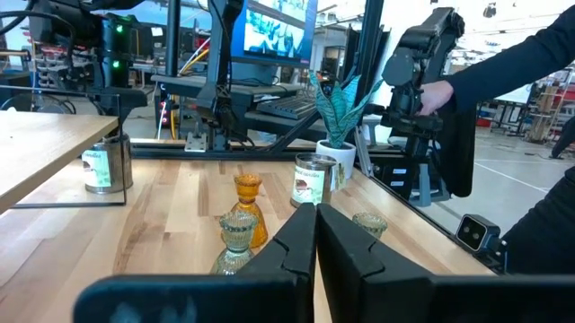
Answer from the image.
The gap from the gripper tips to the paper tag at (101, 178) is around 0.45 metres.
